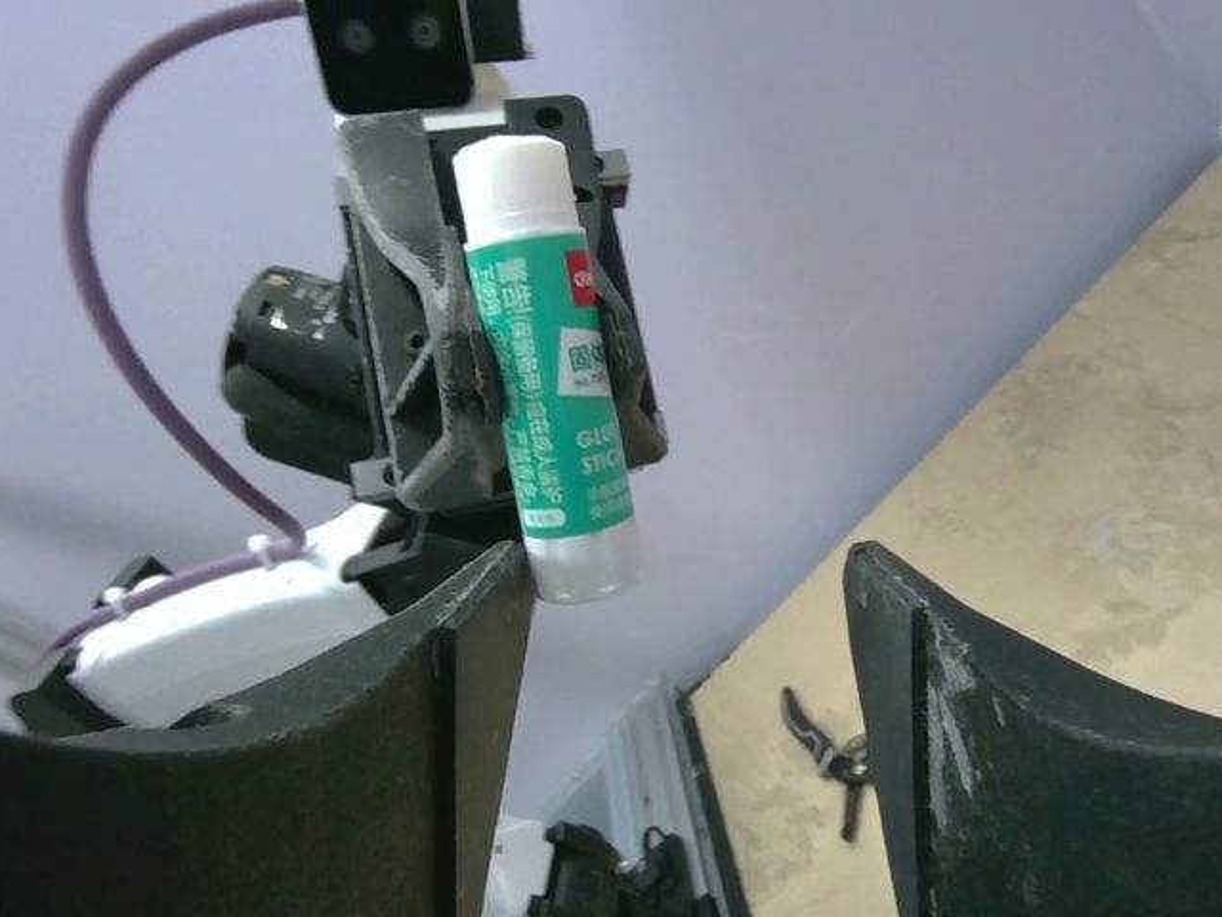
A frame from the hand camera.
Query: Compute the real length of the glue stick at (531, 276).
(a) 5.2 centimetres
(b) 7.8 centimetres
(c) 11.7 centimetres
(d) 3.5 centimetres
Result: b
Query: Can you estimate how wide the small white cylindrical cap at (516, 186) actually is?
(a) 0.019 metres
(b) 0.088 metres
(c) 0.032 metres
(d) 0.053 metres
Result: a
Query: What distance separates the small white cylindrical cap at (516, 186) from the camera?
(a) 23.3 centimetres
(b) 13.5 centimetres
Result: b
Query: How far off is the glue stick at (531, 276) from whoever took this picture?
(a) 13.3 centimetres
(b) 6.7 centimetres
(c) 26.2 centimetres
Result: a
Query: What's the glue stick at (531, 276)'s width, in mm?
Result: 17 millimetres
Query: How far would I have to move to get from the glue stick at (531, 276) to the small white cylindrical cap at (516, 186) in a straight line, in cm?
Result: 1.6 centimetres
